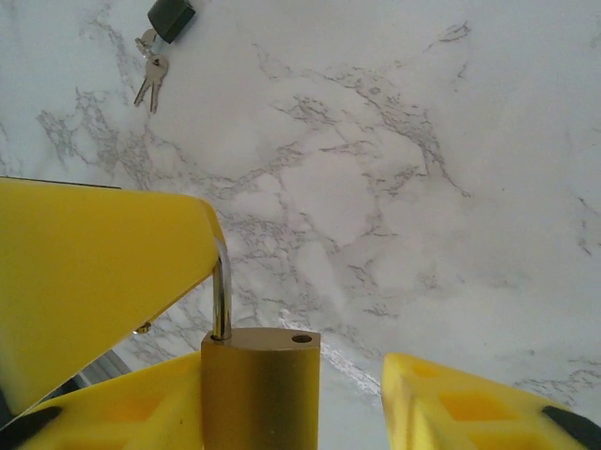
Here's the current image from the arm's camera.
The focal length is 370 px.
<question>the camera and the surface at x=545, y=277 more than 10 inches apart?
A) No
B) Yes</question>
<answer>A</answer>
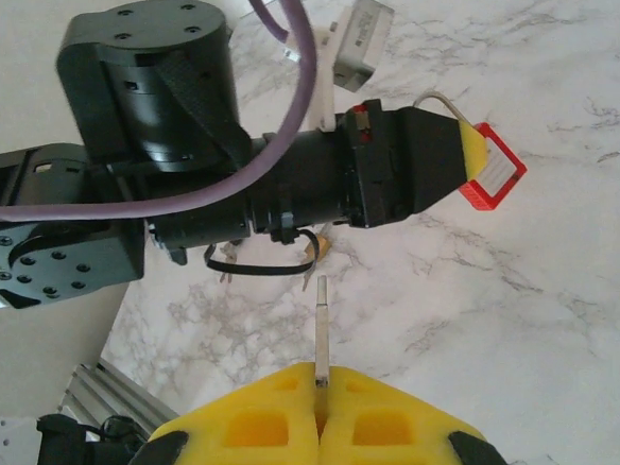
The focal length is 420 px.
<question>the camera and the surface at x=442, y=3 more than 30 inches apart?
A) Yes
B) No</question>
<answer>B</answer>
